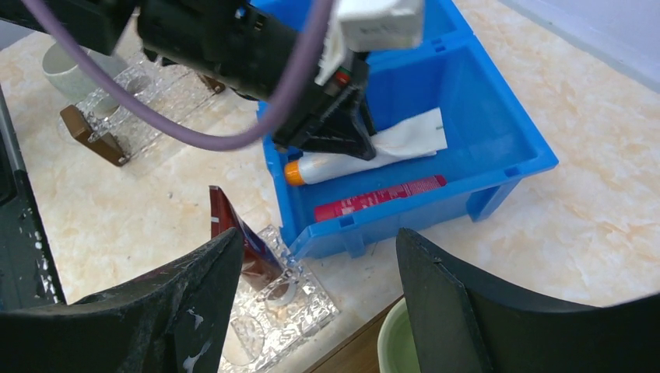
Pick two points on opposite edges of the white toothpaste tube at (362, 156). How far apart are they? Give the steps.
True size ≈ 16.4 cm
Edges: (287, 182), (443, 129)
Apparent size = √((443 − 287)² + (182 − 129)²) = 165 px
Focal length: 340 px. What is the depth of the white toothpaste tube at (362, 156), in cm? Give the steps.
Distance = focal length × true size ÷ apparent size = 340 × 16.4 ÷ 165 = 33.8 cm
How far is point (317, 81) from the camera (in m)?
0.216
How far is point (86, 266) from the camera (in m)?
0.411
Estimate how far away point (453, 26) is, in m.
0.336
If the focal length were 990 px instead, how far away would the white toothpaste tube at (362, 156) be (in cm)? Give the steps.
Distance = focal length × true size ÷ apparent size = 990 × 16.4 ÷ 165 = 98.4 cm
